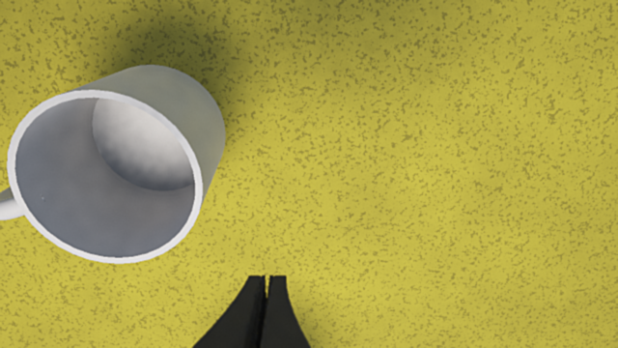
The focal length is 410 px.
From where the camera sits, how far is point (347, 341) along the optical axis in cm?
33.0

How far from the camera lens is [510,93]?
0.263 m

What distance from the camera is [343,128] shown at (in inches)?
10.44

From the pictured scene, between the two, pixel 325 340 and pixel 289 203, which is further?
pixel 325 340

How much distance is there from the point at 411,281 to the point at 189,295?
0.543ft

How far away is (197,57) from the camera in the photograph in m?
0.244

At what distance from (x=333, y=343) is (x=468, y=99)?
0.692ft

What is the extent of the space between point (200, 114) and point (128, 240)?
74mm

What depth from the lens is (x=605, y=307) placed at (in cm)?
33.4

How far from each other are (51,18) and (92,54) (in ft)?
0.088

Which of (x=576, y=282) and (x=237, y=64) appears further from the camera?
(x=576, y=282)

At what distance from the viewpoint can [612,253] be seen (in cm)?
31.4

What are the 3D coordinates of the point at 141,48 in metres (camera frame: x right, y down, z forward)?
(-0.097, -0.072, 0.240)

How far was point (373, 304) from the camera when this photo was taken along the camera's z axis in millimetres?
318

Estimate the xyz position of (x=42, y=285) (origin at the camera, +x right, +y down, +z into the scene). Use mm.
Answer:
(-189, 79, 294)

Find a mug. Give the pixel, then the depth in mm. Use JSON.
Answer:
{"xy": [117, 163], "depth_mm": 261}

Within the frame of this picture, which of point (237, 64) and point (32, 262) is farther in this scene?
point (32, 262)

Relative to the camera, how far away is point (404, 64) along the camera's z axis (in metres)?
0.253
